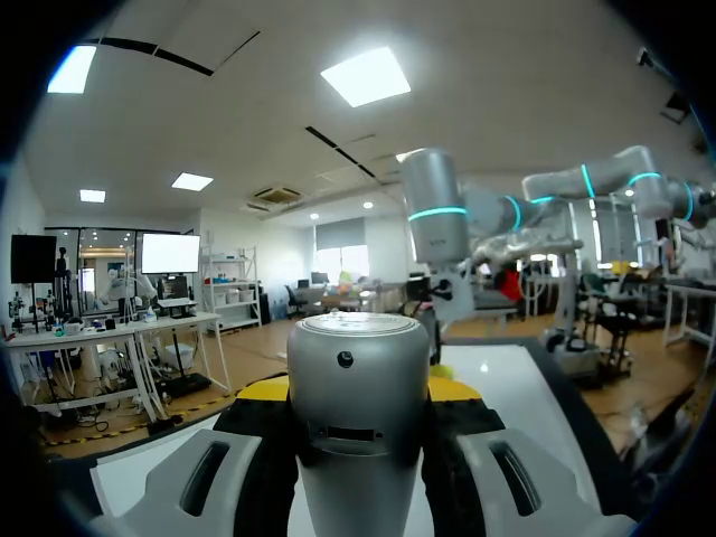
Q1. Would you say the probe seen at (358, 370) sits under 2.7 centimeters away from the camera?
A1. no

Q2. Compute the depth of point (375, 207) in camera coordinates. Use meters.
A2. Roughly 5.109 meters from the viewpoint.

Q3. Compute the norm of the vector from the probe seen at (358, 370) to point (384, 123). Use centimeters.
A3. 275.3 centimeters or so.

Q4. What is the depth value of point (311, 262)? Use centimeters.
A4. It's roughly 621.1 centimeters from the lens.

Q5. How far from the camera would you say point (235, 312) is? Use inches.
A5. Roughly 180.7 inches.

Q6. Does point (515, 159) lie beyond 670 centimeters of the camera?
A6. no

